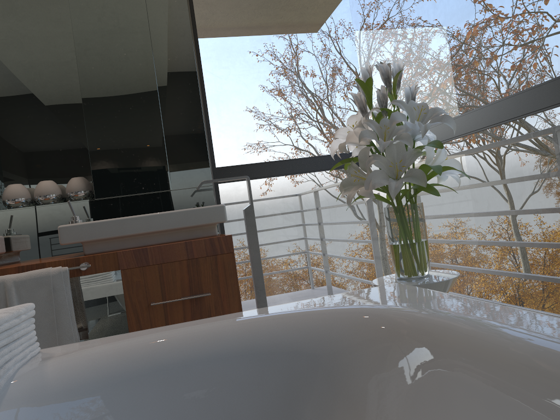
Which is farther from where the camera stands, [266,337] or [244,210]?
[244,210]

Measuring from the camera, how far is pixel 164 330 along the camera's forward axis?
129 centimetres

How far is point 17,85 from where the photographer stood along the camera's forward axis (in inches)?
106

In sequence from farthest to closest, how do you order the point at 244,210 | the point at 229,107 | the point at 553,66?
1. the point at 229,107
2. the point at 553,66
3. the point at 244,210

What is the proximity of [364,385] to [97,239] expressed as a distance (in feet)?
4.88

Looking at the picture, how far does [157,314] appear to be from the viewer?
7.07ft

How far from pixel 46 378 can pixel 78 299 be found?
1.11 metres

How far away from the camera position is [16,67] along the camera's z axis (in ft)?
8.87

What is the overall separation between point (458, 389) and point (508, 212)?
4778mm

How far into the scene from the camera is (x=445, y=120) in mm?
1589

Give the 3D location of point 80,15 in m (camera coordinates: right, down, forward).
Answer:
(-1.06, -1.01, 2.57)

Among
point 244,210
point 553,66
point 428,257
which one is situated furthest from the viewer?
point 553,66

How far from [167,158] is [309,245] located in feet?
9.41

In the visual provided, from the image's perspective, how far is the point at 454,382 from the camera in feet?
2.99

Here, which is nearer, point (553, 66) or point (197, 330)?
point (197, 330)

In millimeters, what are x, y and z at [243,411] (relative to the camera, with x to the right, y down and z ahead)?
(-88, 500, 1174)

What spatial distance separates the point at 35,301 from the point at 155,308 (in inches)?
18.9

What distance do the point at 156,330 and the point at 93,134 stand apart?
5.15 feet

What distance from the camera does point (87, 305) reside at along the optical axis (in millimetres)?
2135

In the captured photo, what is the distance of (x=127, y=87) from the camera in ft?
8.56

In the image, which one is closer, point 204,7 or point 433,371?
point 433,371

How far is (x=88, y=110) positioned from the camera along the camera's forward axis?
2557mm

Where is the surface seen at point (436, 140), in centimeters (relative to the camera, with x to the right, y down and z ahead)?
(50, -21, 155)
